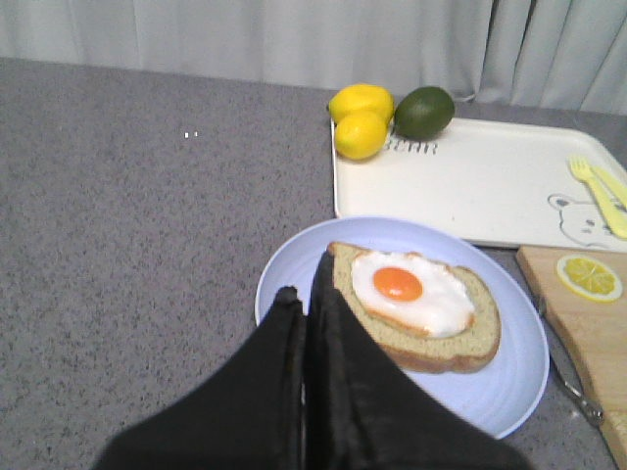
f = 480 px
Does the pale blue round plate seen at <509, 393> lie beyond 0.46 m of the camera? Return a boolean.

false

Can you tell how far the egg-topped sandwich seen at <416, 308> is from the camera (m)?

About 0.372 m.

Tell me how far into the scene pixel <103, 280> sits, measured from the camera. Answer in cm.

Pixel <103, 280> sits about 41.0 cm away.

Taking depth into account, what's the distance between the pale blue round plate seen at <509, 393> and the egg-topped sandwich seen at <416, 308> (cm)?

Close to 8.7 cm.

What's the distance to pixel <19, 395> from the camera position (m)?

The depth is 0.327 m.

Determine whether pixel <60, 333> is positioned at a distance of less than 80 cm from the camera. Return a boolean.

true

